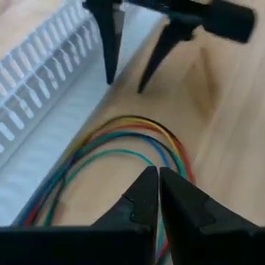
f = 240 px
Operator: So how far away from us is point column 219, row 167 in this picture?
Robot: approximately 8.5 inches
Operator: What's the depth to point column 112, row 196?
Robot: approximately 8.6 inches
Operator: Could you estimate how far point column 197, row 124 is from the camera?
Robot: approximately 9.4 inches
